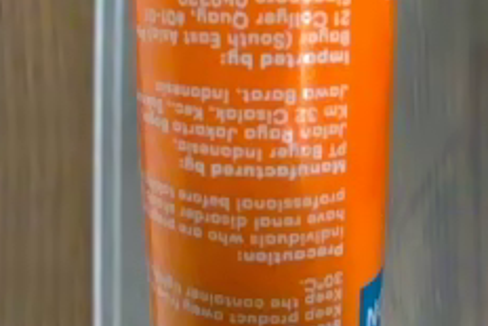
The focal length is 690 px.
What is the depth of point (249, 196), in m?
0.068
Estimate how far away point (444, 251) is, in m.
0.187
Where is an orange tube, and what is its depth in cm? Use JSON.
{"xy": [268, 76], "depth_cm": 6.5}
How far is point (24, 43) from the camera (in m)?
0.241
